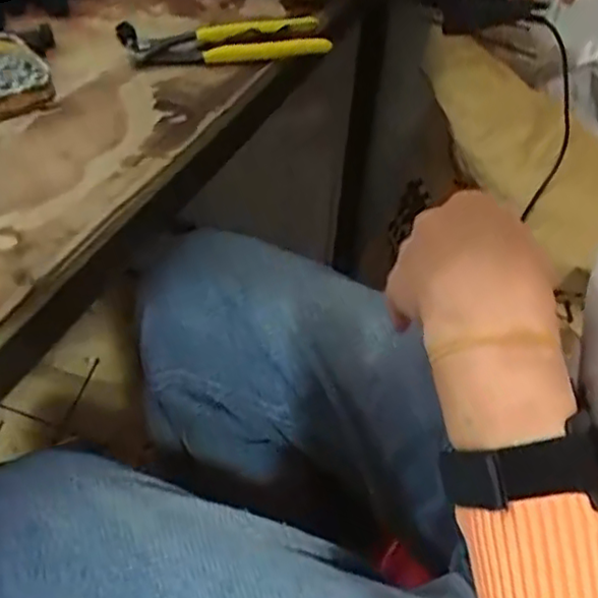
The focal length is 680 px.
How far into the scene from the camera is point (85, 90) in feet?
1.732

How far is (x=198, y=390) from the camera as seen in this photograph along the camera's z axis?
54.1cm

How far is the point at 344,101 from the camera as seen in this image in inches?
40.17

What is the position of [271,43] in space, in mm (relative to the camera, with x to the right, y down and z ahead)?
(-24, -217, 578)

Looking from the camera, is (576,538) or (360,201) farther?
(360,201)

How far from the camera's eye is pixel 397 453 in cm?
50.5

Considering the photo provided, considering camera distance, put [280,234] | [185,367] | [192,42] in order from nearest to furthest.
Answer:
1. [185,367]
2. [192,42]
3. [280,234]

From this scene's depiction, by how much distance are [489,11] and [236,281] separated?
0.314m

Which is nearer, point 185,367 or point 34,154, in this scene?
point 34,154

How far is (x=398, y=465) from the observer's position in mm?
512

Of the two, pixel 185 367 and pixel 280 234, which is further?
pixel 280 234

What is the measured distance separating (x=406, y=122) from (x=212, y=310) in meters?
0.663

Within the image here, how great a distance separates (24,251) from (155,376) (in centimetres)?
17.9

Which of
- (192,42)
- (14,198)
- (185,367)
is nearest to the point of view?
(14,198)

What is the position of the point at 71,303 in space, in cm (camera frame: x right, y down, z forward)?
(-14.0, 0.3, 42.1)

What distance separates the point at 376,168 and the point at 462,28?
1.649 feet

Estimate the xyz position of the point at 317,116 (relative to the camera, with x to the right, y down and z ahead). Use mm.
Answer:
(27, -263, 980)

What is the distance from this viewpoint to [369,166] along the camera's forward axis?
1.080m

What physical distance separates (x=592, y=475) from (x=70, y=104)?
1.390ft

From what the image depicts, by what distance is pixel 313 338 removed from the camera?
0.517 metres

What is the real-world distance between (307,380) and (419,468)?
10.5cm

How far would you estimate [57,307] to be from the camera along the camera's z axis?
408 mm

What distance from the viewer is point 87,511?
15.13 inches
